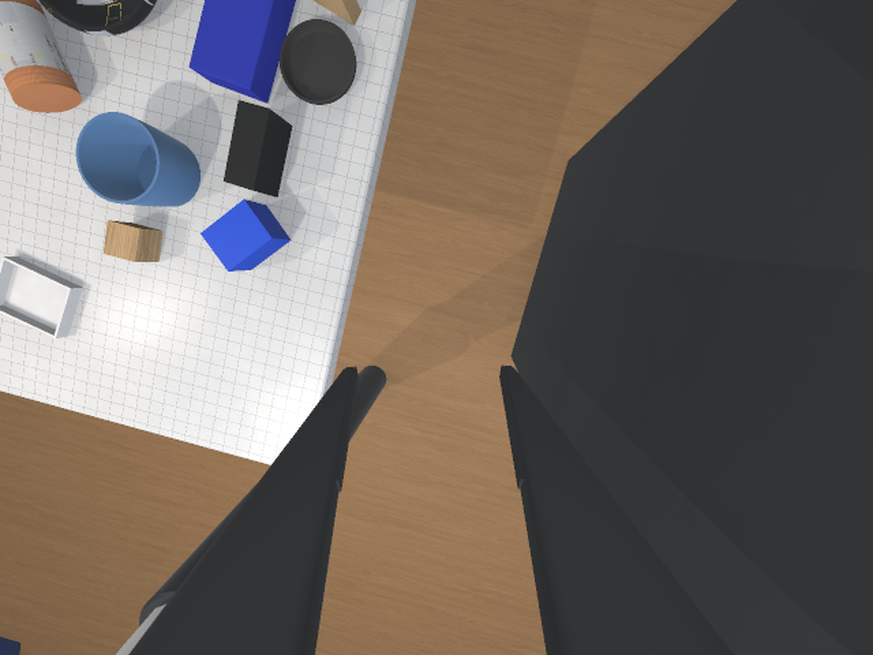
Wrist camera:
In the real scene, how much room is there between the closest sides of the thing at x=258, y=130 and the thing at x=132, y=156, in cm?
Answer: About 4.4 cm.
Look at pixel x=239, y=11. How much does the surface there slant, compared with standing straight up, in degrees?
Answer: About 90 deg.
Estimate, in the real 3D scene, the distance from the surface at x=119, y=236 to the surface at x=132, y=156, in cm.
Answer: About 7.4 cm.
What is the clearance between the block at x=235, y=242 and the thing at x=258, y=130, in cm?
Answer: About 0.9 cm.
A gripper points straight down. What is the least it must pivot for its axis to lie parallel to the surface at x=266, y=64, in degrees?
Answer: About 0 deg.
